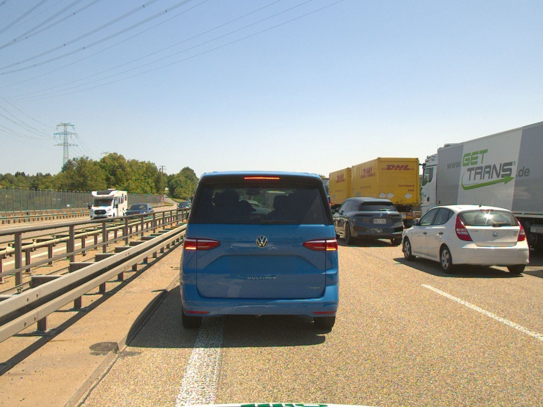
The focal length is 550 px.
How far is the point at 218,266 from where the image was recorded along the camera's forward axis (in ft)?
19.9

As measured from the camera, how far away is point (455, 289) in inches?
395

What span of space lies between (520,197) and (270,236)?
12.5 metres

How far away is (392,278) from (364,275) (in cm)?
67

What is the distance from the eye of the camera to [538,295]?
9483 mm

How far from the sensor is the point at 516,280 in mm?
11178

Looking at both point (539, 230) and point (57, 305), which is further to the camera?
point (539, 230)

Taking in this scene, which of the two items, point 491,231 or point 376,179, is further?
point 376,179

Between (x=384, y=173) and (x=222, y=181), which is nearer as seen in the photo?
(x=222, y=181)

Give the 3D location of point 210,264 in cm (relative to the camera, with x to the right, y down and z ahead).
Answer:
(-67, 64, 602)

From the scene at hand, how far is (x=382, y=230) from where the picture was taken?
19645 mm

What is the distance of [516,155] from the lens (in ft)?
54.0

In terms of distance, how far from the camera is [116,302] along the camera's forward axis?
7.93 meters

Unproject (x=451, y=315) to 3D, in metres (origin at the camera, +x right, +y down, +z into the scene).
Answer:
(2.49, 1.48, 7.69)

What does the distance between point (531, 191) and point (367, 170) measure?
66.3 ft

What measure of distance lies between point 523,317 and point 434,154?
16.9 meters

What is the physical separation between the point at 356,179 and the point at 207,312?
3343 centimetres

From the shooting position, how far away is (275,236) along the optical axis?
238 inches

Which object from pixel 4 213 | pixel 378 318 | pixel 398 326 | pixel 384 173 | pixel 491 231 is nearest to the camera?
pixel 398 326

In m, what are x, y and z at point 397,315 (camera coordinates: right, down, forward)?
(1.75, 1.49, 7.69)

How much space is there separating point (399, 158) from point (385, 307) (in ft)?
85.3

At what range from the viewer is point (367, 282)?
422 inches

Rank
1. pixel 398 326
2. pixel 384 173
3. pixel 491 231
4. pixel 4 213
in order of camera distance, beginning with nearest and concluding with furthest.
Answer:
pixel 398 326
pixel 491 231
pixel 384 173
pixel 4 213
